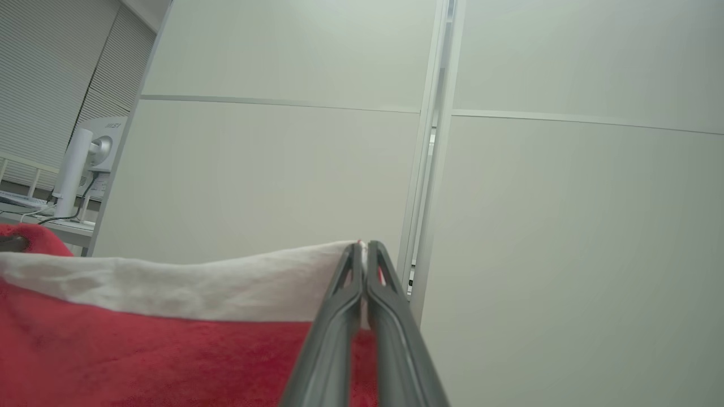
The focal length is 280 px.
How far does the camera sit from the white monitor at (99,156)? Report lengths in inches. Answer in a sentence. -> The camera is separated from the white monitor at (99,156) by 46 inches.
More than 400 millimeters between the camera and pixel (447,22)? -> yes
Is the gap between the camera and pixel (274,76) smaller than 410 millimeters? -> no
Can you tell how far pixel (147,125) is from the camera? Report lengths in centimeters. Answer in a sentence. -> From the viewpoint of this photo, pixel (147,125) is 95 centimeters away.
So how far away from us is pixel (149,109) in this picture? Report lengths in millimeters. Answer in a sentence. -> Relative to the camera, pixel (149,109) sits at a depth of 960 millimeters.
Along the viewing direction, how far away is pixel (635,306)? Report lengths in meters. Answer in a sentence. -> From the viewpoint of this photo, pixel (635,306) is 0.58 meters away.
